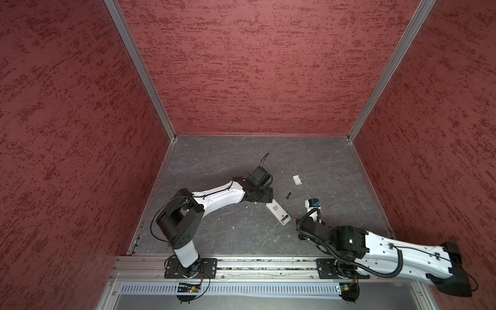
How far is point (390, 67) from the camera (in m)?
0.898
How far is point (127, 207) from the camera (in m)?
0.833
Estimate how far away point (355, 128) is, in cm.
119.5
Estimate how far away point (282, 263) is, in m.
0.770
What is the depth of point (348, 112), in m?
1.136
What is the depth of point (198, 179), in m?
1.028
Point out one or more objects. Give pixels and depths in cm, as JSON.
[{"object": "white slotted cable duct", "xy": [331, 287], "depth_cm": 71.9}]
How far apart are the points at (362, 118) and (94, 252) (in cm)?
143.8
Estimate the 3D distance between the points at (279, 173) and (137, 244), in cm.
76.1
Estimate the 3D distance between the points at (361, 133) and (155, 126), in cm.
125.1
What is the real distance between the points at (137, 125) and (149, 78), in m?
0.253
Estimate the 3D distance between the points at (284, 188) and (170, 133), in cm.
82.0
